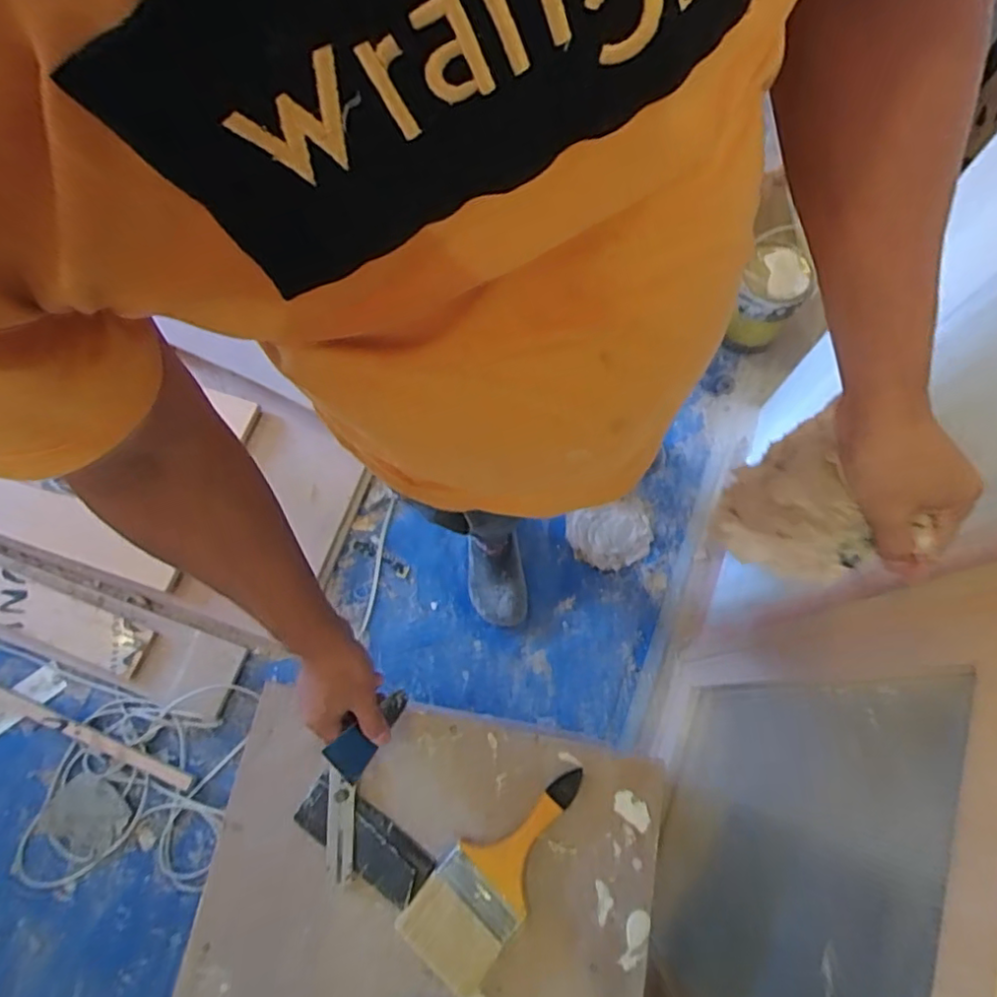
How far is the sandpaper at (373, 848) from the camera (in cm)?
63.3
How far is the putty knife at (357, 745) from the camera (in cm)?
63.2
